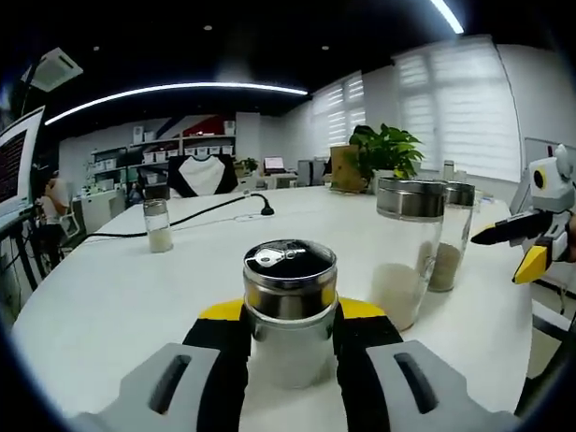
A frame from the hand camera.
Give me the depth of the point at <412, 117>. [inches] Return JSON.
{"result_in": 76.1}
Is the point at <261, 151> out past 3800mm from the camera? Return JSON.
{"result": true}
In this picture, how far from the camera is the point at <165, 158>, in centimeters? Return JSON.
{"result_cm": 400.4}
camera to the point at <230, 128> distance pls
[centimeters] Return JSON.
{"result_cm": 452.3}
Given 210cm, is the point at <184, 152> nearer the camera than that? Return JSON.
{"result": false}
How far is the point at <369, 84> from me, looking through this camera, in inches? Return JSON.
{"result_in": 94.2}
